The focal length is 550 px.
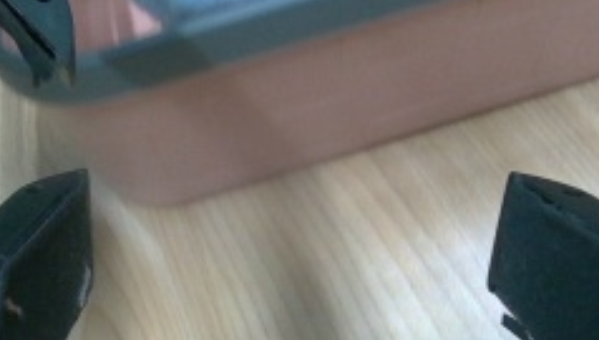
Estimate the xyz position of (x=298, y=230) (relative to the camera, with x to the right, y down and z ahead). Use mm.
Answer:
(-1, 22, 204)

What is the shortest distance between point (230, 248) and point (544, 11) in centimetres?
13.0

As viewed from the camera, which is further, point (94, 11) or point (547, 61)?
point (94, 11)

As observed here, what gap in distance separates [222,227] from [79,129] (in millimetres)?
68

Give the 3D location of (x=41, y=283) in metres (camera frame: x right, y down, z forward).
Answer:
(-0.033, 0.015, 0.067)

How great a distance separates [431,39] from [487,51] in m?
0.027

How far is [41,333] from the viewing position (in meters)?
0.067

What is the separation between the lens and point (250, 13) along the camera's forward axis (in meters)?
0.140

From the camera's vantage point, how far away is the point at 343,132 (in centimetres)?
20.3

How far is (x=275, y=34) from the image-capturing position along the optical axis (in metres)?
0.146

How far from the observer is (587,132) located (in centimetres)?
21.7

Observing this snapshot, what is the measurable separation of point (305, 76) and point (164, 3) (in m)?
0.048

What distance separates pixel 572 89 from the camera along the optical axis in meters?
0.229

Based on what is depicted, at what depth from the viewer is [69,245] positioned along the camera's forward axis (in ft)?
0.248

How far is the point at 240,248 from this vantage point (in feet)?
0.659

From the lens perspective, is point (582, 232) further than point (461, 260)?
No

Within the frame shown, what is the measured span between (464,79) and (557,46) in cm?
3.4

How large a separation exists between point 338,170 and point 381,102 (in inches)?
1.38

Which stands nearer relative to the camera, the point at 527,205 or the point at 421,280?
the point at 527,205

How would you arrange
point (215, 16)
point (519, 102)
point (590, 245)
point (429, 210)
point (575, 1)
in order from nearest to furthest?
point (590, 245) → point (215, 16) → point (575, 1) → point (429, 210) → point (519, 102)

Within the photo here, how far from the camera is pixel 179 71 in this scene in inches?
5.75

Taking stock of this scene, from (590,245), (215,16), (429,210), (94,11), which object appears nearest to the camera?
(590,245)

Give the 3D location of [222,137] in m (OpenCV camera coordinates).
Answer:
(-0.026, -0.011, 0.182)
